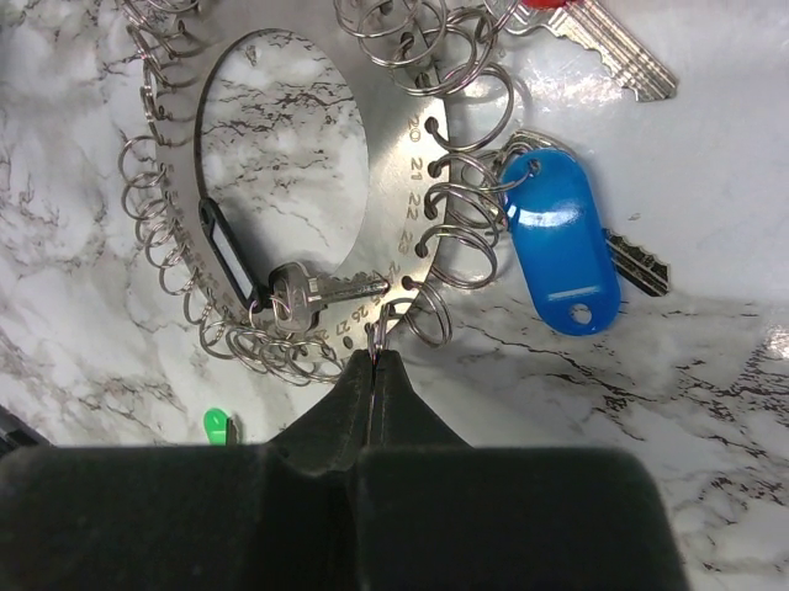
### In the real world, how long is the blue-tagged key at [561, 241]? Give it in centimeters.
4.8 cm.

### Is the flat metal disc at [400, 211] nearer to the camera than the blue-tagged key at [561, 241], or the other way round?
The blue-tagged key.

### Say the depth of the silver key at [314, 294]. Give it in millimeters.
170 mm.

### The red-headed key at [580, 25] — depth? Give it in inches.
4.3 in.

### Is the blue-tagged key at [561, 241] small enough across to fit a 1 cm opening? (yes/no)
No.

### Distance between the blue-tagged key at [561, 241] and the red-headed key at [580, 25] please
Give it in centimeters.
4.9 cm.

